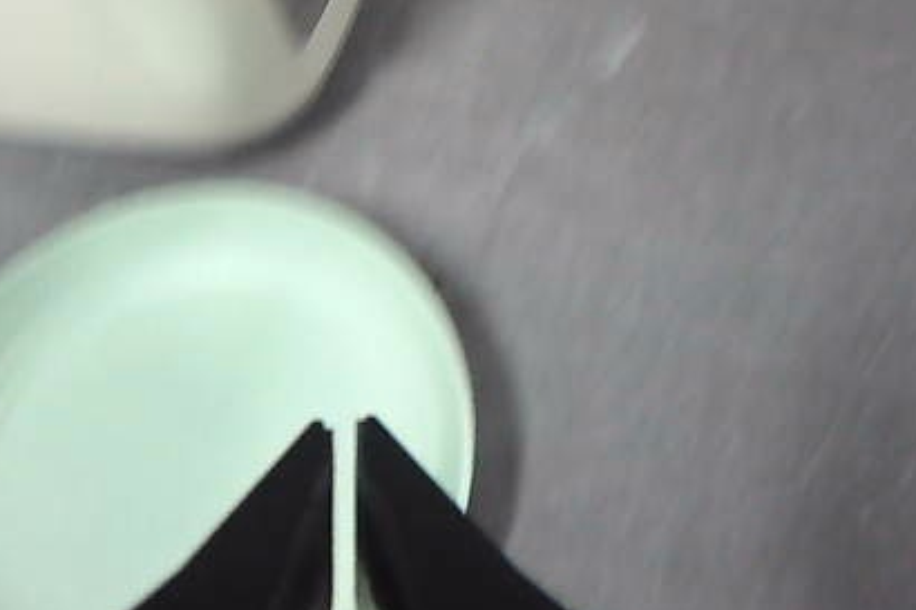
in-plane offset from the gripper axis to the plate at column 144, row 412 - left 69 millimeters, down 123 millimeters
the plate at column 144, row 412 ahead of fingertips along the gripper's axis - 199 millimeters
